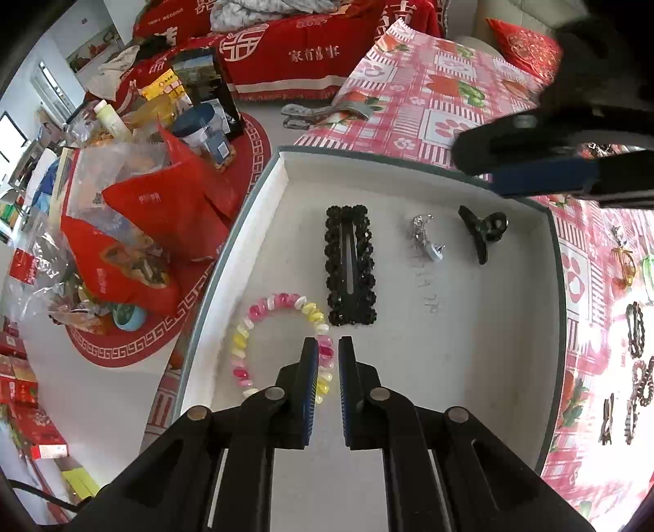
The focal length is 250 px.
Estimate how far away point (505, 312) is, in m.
0.137
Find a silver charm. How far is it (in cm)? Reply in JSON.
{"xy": [419, 231], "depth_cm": 15.8}
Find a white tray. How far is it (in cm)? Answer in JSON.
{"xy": [487, 351], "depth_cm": 13.0}
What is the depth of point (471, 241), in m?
0.154
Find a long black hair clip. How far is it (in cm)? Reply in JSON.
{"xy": [348, 248], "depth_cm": 15.3}
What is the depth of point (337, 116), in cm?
22.2
